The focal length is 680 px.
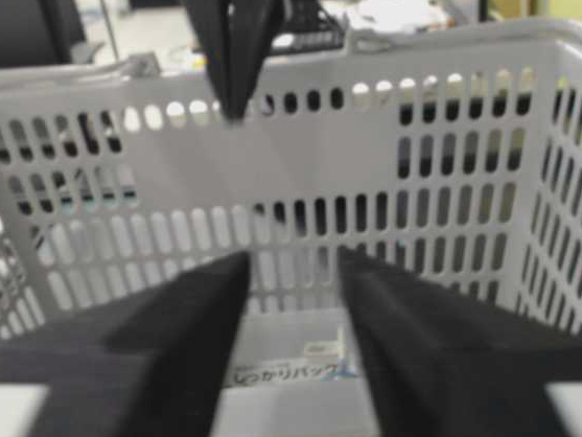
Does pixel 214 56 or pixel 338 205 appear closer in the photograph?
pixel 214 56

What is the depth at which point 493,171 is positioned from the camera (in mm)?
425

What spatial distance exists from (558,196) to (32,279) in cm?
34.6

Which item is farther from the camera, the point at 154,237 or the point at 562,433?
the point at 154,237

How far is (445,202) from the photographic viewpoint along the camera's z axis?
1.352 ft

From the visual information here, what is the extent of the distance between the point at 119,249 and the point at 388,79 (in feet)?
0.693

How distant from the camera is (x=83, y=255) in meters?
0.466

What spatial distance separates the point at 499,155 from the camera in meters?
0.418

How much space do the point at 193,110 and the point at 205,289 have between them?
28.3 cm

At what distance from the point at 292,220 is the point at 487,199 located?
0.403 ft

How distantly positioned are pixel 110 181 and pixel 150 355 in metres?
0.361

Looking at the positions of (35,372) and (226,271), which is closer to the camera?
(35,372)

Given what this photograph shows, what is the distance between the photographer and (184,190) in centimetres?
42.6

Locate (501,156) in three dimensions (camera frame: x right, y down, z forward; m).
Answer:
(0.128, -0.038, 0.418)

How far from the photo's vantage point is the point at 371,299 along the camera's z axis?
0.408ft

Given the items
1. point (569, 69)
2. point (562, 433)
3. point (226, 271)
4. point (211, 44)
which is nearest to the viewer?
point (562, 433)

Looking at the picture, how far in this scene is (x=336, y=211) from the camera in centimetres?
41.7

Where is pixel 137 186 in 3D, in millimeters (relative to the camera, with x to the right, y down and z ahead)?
(-97, -20, 427)

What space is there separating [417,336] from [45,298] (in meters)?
0.432

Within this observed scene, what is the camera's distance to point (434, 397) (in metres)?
0.086

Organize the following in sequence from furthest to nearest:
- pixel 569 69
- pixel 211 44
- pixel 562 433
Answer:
pixel 569 69 > pixel 211 44 > pixel 562 433

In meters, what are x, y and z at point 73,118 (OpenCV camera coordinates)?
(-0.130, -0.060, 0.406)

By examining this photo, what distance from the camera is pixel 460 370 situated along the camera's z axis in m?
0.080
